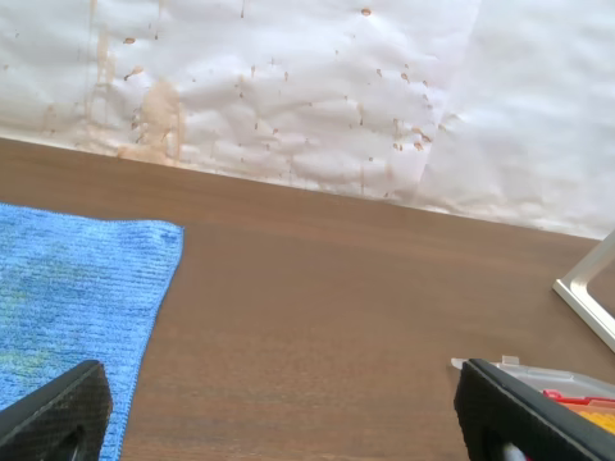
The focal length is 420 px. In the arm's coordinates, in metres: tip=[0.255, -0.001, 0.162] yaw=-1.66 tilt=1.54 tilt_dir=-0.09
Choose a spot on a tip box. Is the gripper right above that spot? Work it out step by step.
Tip box: pixel (609, 416)
Going straight down, the gripper lands: below the image
Offset right in the image: about 0.233 m
Offset up in the image: about 0.121 m
Image right, in the arm's axes = (cos(yaw), sin(yaw)) = (cos(-1.66), sin(-1.66)) = (-0.089, -0.996)
Image up, in the arm's axes = (-sin(yaw), cos(yaw)) = (0.996, -0.089)
Move = offset right * image right + offset up * image up = 0.233 * (-0.089, -0.996) + 0.121 * (0.996, -0.089) = (0.100, -0.243) m
Goal = tip + move = (0.255, -0.001) + (0.100, -0.243) = (0.355, -0.244) m
Distance to move = sqrt(0.100^2 + (-0.243)^2) = 0.263 m
Lined up (within 0.02 m)? 0.263 >= 0.02, so no
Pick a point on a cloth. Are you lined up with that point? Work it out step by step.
Cloth: pixel (1, 325)
Going straight down, the gripper lands: below the image
Offset right in the image: about -0.177 m
Offset up in the image: about 0.149 m
Image right, in the arm's axes = (cos(yaw), sin(yaw)) = (cos(-1.66), sin(-1.66)) = (-0.089, -0.996)
Image up, in the arm's axes = (-sin(yaw), cos(yaw)) = (0.996, -0.089)
Move = offset right * image right + offset up * image up = -0.177 * (-0.089, -0.996) + 0.149 * (0.996, -0.089) = (0.164, 0.163) m
Goal = tip + move = (0.255, -0.001) + (0.164, 0.163) = (0.419, 0.162) m
Distance to move = sqrt(0.164^2 + 0.163^2) = 0.231 m
Lined up (within 0.02 m)? 0.231 >= 0.02, so no
